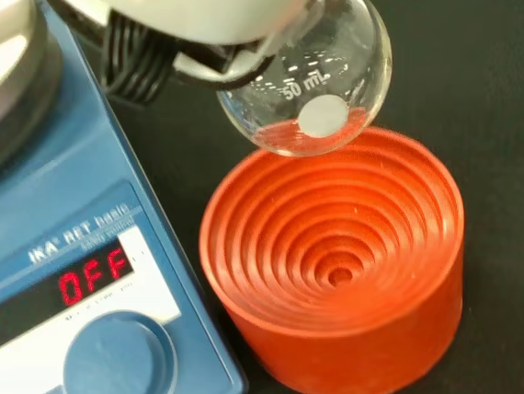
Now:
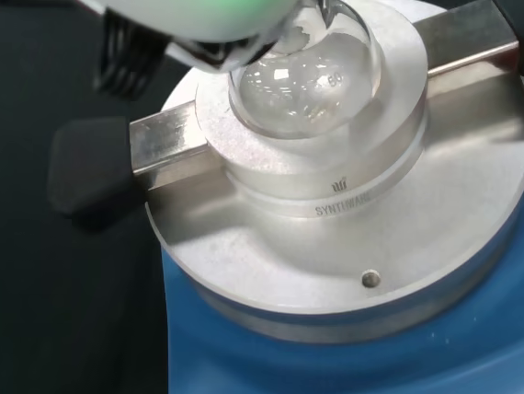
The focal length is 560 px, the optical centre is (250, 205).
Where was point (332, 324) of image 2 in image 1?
out of view
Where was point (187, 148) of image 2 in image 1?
out of view
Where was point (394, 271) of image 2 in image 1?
out of view
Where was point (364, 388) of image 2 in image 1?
out of view
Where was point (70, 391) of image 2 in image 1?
out of view
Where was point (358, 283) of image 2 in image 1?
out of view
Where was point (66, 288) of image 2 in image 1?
out of view
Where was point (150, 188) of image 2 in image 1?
out of view
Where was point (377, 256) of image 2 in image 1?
out of view
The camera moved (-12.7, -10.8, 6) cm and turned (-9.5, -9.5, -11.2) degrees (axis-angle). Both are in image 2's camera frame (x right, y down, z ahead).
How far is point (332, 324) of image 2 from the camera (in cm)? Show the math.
Match in image 1: out of view, so can't triangulate
Depth ≈ 18.6 cm
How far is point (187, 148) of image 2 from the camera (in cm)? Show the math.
Match in image 1: out of view, so can't triangulate
Depth ≈ 19.6 cm
